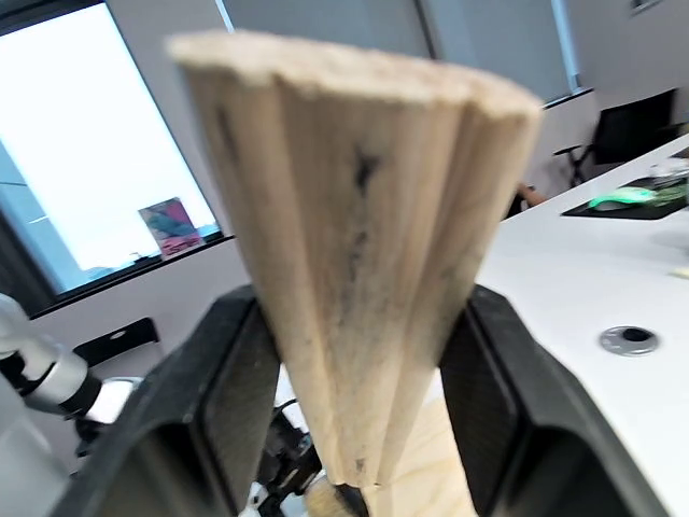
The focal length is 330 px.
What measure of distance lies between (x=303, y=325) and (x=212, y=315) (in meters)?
0.02

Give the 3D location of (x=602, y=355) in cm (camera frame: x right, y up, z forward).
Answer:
(29.1, -9.2, 37.6)

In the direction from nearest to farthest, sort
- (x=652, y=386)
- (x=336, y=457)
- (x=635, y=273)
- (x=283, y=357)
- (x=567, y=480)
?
(x=567, y=480) → (x=283, y=357) → (x=336, y=457) → (x=652, y=386) → (x=635, y=273)

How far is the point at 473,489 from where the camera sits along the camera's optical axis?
0.220 ft

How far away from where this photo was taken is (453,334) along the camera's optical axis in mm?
72

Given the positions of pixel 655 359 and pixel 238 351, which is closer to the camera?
pixel 238 351

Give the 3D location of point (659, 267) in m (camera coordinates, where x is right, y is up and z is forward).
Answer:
(0.470, 0.013, 0.491)

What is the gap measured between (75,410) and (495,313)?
47.2 cm

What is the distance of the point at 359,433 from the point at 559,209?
1008 millimetres

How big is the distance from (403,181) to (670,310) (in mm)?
522

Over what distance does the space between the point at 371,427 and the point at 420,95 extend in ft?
0.28

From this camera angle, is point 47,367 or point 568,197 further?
point 568,197

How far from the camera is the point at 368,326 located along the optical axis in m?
0.07

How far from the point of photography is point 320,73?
0.05 metres

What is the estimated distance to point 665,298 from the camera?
1.385ft

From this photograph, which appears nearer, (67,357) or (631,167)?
(67,357)

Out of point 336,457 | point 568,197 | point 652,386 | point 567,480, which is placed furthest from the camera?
point 568,197

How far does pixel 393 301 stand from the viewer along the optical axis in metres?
0.06

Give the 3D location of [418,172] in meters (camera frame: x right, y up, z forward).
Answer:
(0.011, 0.017, 0.053)

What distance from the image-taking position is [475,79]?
53 millimetres

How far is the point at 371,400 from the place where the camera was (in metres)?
0.09

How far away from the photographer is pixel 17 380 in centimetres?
31.9
